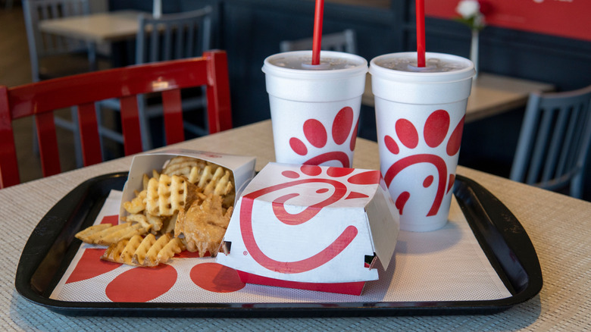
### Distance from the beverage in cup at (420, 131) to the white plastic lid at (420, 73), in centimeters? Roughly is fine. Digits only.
5

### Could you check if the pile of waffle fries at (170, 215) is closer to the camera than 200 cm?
yes

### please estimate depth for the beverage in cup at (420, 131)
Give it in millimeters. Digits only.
717

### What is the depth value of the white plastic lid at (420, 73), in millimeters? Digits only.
693

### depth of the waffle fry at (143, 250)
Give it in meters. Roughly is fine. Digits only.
0.70

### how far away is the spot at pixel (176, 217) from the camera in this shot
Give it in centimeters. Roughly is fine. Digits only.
75

